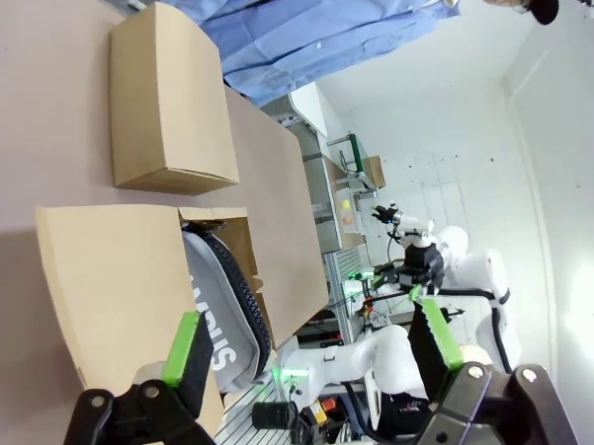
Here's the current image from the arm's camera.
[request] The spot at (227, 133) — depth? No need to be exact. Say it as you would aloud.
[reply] five hundred twenty-eight millimetres
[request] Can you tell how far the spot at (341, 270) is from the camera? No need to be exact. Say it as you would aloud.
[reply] two thousand two hundred seventy-one millimetres
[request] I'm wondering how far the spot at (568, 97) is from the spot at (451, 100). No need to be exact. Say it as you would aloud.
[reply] one thousand six hundred twenty-six millimetres
